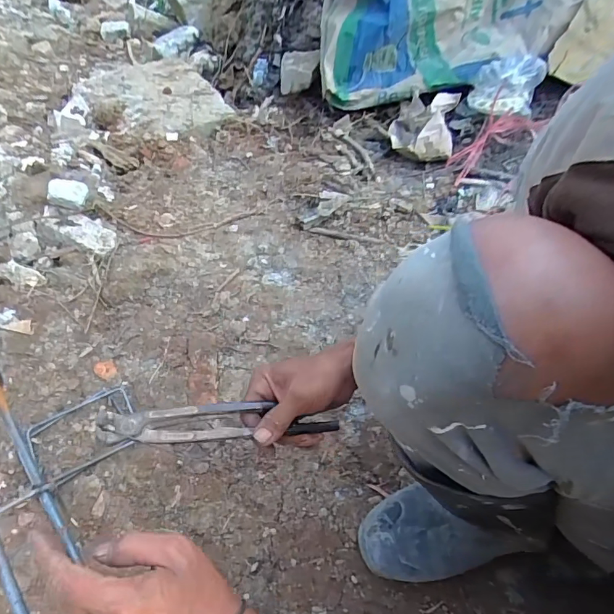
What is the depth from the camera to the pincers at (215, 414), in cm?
44.4
